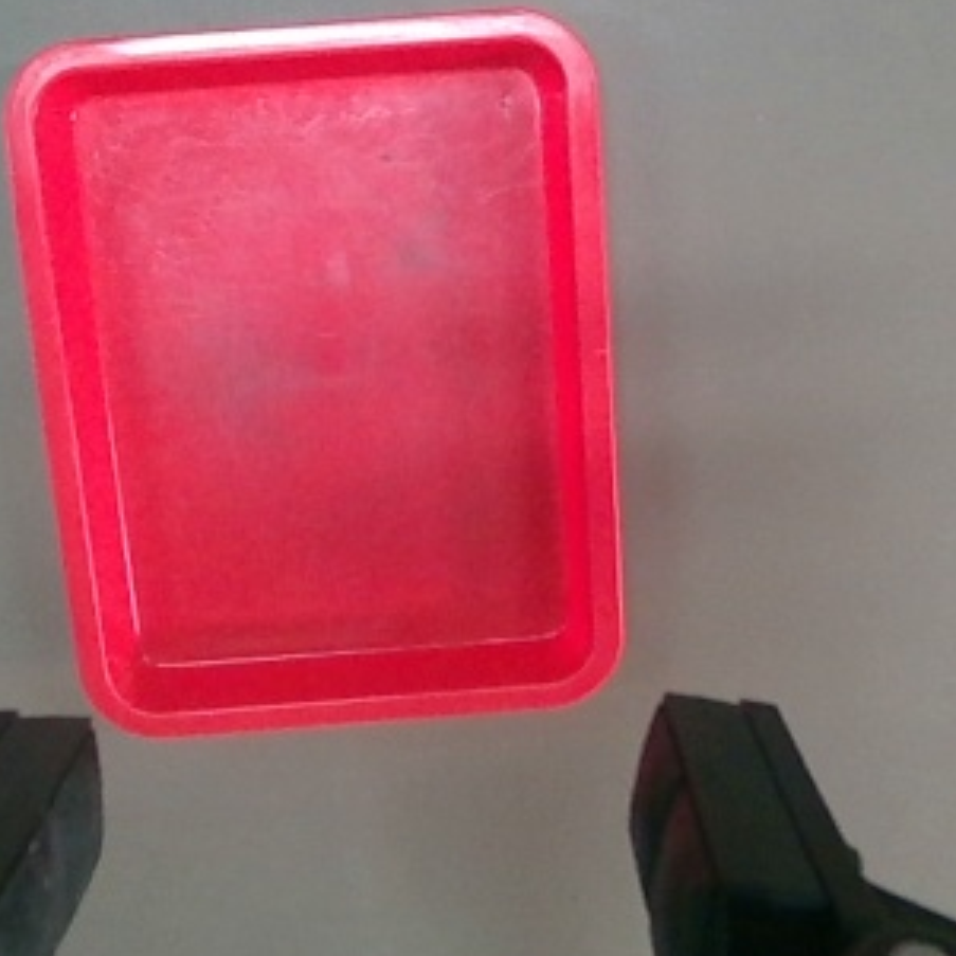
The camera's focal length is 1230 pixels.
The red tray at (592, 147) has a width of 26.6 centimeters.
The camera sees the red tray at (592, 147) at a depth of 55.4 centimeters.
